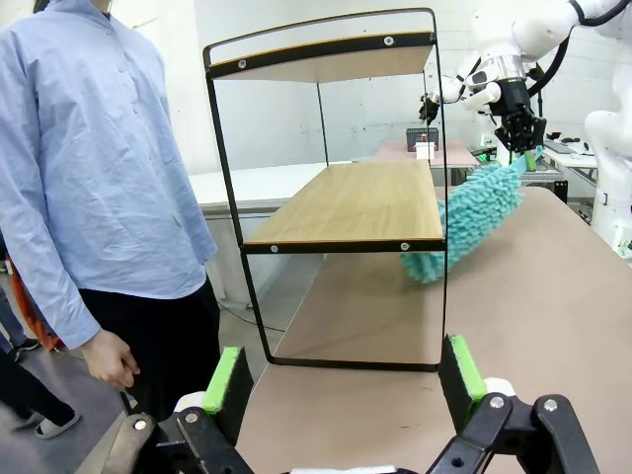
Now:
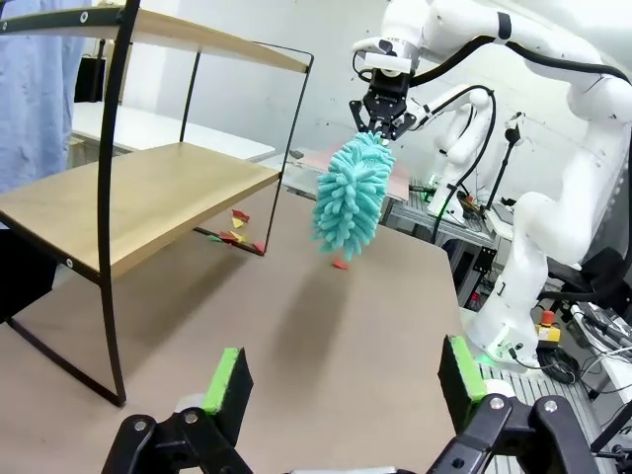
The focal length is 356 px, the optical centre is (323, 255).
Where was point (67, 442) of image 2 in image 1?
[422, 416]
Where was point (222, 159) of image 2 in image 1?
[379, 164]
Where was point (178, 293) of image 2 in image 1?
[398, 282]
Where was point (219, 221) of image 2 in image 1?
hidden
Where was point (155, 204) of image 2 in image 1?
[397, 198]
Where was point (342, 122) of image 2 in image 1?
[379, 123]
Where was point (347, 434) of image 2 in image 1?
[587, 319]
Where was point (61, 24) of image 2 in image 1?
[353, 47]
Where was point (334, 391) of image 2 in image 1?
[559, 299]
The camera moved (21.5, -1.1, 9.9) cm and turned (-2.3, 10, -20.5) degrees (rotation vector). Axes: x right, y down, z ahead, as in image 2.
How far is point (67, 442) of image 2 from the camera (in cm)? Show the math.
In image 1: (422, 416)
Lens distortion: too large to triangulate
Depth ~ 23.1 cm
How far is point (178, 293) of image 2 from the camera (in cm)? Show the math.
In image 1: (398, 282)
Lens distortion: too large to triangulate
Depth ~ 48.4 cm
